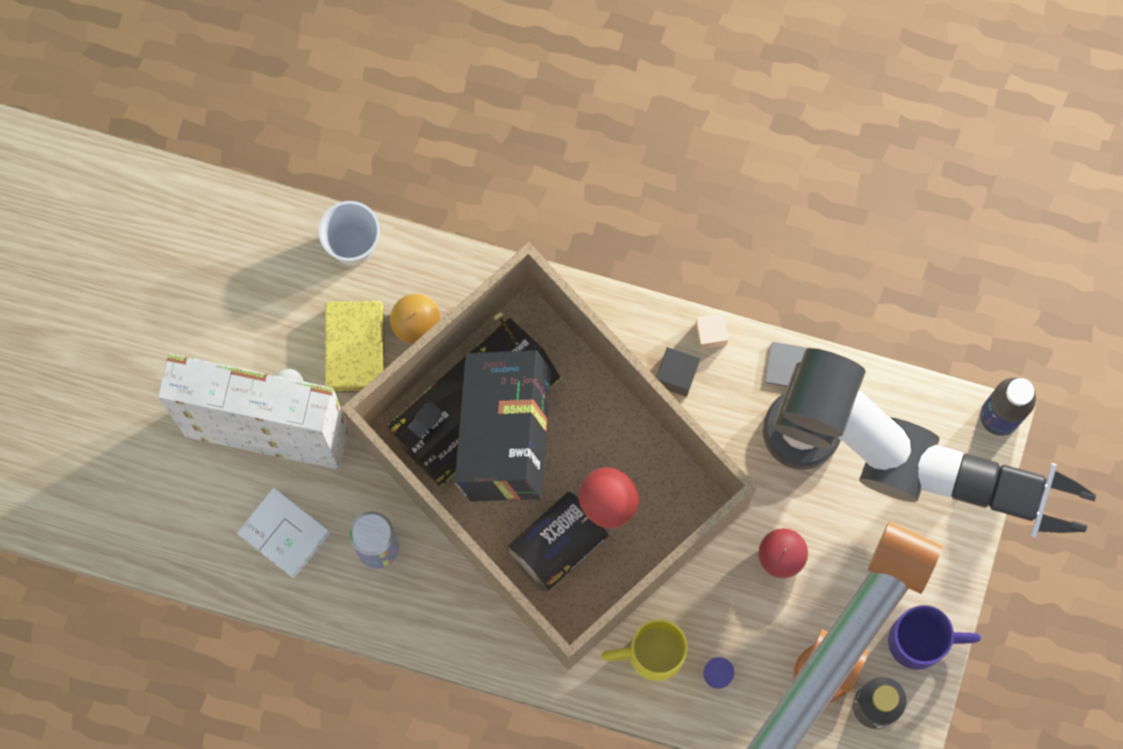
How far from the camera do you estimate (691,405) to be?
3.809 meters

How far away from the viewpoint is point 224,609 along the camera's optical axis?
12.336 feet

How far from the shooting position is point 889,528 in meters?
3.096

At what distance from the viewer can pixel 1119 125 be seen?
4.789 metres

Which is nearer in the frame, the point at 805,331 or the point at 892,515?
the point at 892,515

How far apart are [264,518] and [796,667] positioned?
67.2cm

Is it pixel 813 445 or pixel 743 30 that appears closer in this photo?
pixel 813 445

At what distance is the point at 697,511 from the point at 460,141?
1177mm

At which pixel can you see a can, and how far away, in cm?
[555,542], 369.9 cm

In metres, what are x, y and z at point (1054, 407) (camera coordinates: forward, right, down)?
(4.706, 0.755, 0.050)

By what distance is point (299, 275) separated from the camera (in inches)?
151.10

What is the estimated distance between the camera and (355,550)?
3.661 m

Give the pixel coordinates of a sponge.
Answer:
[353, 344]

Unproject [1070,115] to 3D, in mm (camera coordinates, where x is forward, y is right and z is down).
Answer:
(4792, 795, -404)

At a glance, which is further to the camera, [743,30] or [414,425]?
[743,30]

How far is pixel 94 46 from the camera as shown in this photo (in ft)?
15.768

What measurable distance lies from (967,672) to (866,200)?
2.444 feet

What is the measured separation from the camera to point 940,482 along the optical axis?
3.631 metres

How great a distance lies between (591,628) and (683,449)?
0.314 m
